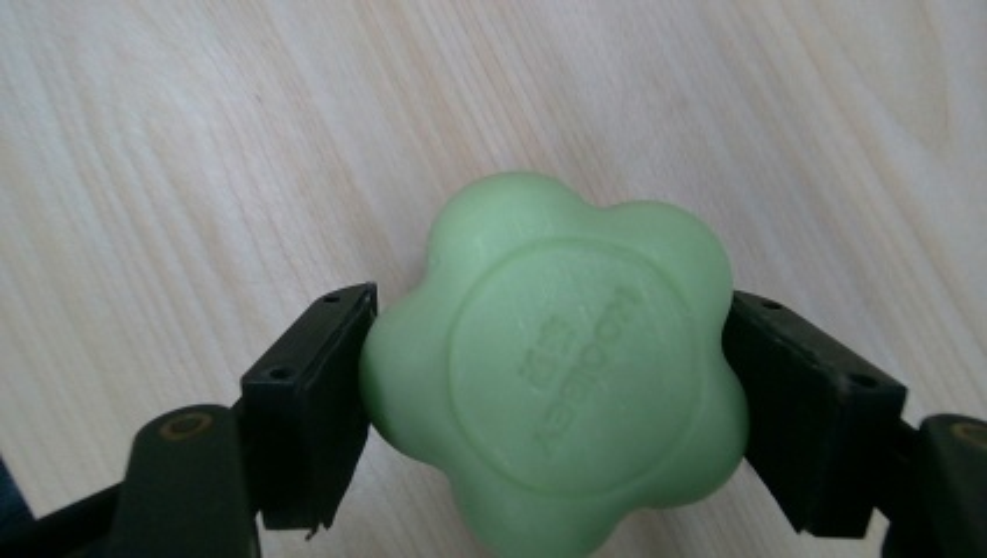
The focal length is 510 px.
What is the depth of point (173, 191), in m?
0.122
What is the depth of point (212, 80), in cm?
12.1
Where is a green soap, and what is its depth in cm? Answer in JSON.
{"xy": [550, 384], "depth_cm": 7.1}
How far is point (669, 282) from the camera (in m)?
0.074
